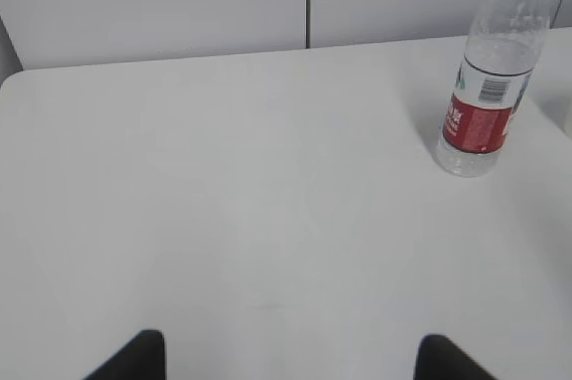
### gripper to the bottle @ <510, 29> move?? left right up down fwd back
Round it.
17 centimetres to the right, 8 centimetres up and 33 centimetres forward

